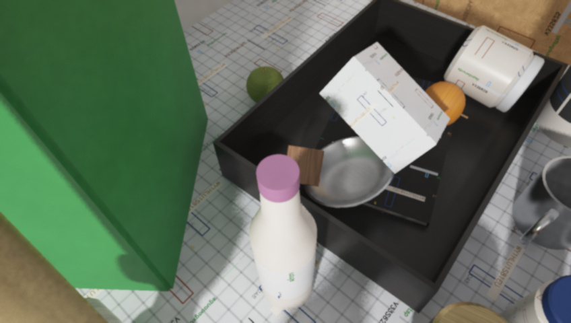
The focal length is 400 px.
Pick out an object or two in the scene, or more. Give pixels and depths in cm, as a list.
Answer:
- box (386, 108): 43.2 cm
- bowl (349, 174): 51.8 cm
- cube (308, 163): 47.0 cm
- bottle (283, 235): 31.5 cm

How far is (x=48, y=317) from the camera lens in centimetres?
20.6

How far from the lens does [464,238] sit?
409mm

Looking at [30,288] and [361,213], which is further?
[361,213]

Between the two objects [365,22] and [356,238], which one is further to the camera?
[365,22]

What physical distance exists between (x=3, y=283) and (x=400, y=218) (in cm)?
42.6

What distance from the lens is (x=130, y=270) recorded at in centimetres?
41.0

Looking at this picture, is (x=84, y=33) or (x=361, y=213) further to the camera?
(x=361, y=213)

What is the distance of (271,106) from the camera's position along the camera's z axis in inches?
21.82

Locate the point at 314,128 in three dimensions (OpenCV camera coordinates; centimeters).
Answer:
(4.4, -4.9, 59.5)

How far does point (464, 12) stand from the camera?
981 millimetres

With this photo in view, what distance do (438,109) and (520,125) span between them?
199 millimetres

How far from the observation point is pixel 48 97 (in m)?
0.23

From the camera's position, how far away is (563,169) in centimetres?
47.6

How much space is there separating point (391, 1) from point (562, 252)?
1.456ft

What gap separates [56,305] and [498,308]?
0.43m

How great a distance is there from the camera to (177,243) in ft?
1.57

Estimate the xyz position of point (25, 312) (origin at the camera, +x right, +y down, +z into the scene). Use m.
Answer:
(-0.124, 0.072, 0.190)
